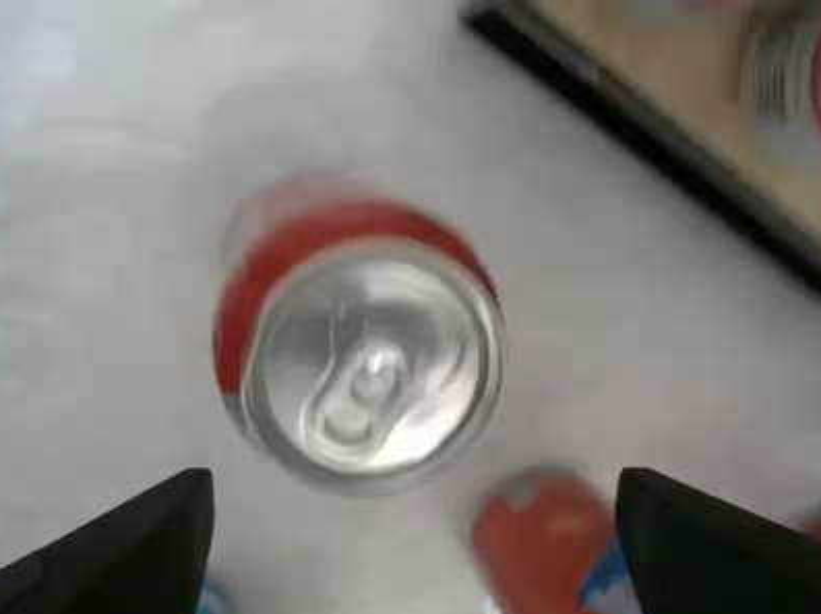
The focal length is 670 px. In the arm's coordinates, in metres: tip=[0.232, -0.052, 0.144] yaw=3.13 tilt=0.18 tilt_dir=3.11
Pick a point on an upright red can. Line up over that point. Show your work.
Upright red can: pixel (362, 354)
Spot straight below the gripper: (372, 427)
Offset right in the image ≈ -0.002 m
Offset up in the image ≈ 0.016 m
Image right, in the arm's axes = (cos(yaw), sin(yaw)) = (cos(3.13), sin(3.13)) = (-1.000, 0.012)
Image up, in the arm's axes = (-sin(yaw), cos(yaw)) = (-0.012, -1.000)
Move = offset right * image right + offset up * image up = -0.002 * (-1.000, 0.012) + 0.016 * (-0.012, -1.000) = (0.002, -0.016) m
New position = tip + move = (0.232, -0.052) + (0.002, -0.016) = (0.234, -0.068) m
Distance to move = sqrt(0.002^2 + (-0.016)^2) = 0.016 m
Lined up to begin with (within 0.02 m)? 0.016 < 0.02, so yes
